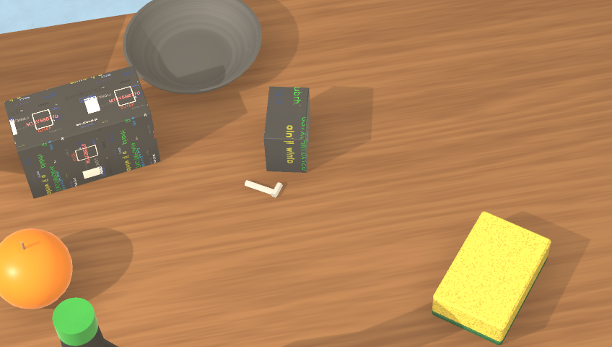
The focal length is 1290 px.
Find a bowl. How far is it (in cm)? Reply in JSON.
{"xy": [192, 43], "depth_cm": 137.7}
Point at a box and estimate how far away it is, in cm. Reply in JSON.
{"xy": [287, 129], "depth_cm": 124.1}
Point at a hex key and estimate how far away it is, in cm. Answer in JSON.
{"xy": [265, 189], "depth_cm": 126.1}
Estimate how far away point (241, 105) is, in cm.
133.1
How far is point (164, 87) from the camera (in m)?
1.305
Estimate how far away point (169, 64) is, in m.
1.361
